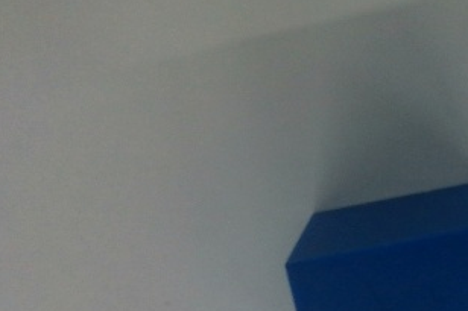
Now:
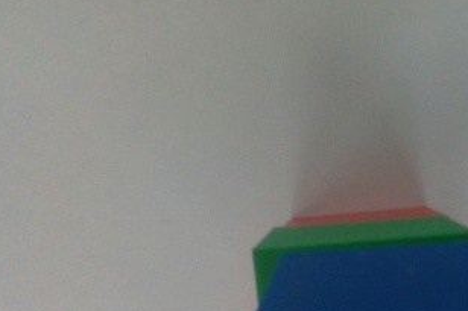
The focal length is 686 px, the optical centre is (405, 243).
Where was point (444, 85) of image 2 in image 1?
out of view
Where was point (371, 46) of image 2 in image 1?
out of view
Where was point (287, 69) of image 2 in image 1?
out of view
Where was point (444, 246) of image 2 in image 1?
moved
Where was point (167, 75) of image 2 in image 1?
out of view
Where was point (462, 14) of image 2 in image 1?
out of view
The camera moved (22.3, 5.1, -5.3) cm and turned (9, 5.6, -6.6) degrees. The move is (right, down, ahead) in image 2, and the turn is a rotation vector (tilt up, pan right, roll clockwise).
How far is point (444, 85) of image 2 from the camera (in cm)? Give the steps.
Match in image 1: out of view, so can't triangulate
Depth ≈ 25.3 cm
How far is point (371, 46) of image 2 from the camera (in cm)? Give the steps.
Match in image 1: out of view, so can't triangulate
Depth ≈ 25.1 cm
